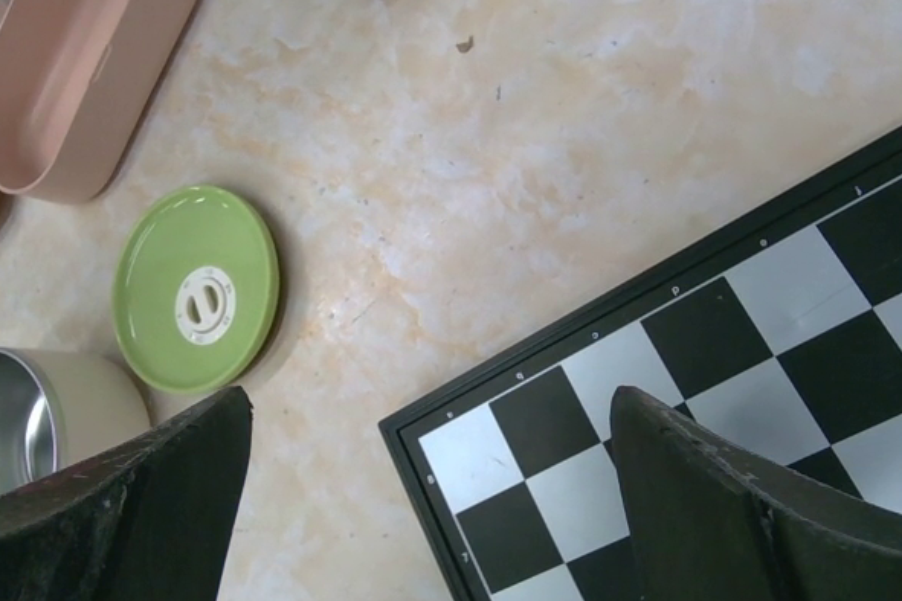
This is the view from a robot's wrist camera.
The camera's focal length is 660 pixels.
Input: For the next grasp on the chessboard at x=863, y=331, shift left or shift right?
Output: right
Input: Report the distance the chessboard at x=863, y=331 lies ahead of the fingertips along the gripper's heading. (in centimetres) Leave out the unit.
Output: 6.1
